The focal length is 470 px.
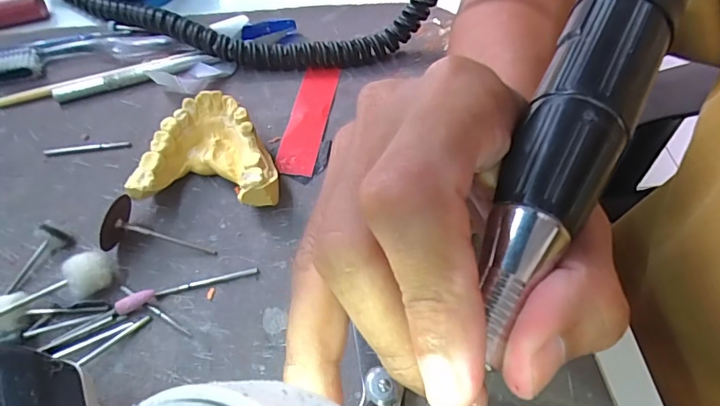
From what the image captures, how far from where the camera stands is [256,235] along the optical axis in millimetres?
217

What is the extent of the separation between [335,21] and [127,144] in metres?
0.146

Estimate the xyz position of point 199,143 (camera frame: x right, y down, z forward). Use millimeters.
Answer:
(-80, -30, 235)

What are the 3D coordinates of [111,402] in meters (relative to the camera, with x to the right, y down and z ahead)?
(-0.093, 0.075, 0.176)

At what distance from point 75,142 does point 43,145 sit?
0.017 meters

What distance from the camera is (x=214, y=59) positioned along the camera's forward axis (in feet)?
0.896

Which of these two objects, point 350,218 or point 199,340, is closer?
point 350,218

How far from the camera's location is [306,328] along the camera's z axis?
0.111 metres

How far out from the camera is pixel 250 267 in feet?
0.682

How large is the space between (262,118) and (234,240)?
0.076 m

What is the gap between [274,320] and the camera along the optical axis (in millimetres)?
194

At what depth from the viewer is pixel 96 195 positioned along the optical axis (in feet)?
0.761

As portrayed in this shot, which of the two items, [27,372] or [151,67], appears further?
[151,67]

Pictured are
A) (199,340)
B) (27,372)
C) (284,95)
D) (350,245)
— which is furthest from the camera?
(284,95)

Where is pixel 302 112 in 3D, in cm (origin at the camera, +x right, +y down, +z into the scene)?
(-3.1, -4.9, 25.6)

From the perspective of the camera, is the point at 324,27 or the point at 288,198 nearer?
the point at 288,198

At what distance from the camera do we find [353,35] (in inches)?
11.72

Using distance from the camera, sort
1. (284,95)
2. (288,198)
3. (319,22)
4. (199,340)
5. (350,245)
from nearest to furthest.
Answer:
(350,245) < (199,340) < (288,198) < (284,95) < (319,22)

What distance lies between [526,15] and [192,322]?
0.207 meters

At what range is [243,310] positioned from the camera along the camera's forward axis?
19.8 cm

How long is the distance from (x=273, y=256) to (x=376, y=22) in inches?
6.79

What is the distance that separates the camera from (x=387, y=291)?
0.103 meters

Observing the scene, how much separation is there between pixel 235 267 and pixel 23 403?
0.300ft
